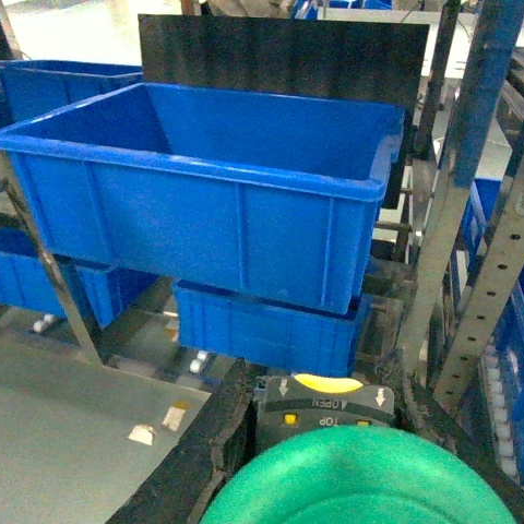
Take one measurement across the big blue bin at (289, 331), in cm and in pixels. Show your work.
Real size ≈ 38.3 cm
Edge pixels: (180, 323), (358, 336)
Size in the image = sqrt((358 - 180)^2 + (336 - 323)^2) = 178 px
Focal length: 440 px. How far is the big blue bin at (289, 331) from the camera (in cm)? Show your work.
Distance from the camera = focal length * real size / size in the image = 440 * 38.3 / 178 = 94.7 cm
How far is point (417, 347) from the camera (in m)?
0.664
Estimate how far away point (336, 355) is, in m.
0.882
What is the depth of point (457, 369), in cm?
70.9
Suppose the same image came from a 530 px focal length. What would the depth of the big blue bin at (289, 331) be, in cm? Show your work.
Distance from the camera = focal length * real size / size in the image = 530 * 38.3 / 178 = 114.0 cm
